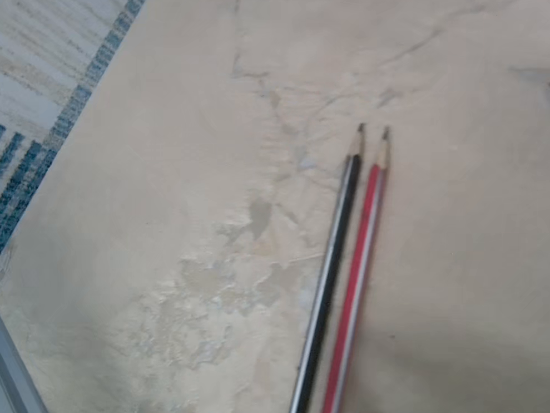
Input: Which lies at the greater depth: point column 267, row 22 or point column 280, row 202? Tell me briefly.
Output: My answer is point column 267, row 22.
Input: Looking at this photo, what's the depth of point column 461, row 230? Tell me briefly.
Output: It's about 13.4cm away.
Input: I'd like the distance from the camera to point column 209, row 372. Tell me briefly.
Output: The depth is 18.2cm.
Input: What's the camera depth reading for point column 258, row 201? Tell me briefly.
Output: Looks like 20.0cm.
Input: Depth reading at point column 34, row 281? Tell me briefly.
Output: Estimated at 29.9cm.
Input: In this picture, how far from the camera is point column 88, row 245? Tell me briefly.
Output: Somewhere near 27.5cm.
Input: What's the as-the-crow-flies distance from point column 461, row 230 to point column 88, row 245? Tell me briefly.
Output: It comes to 24.1cm.
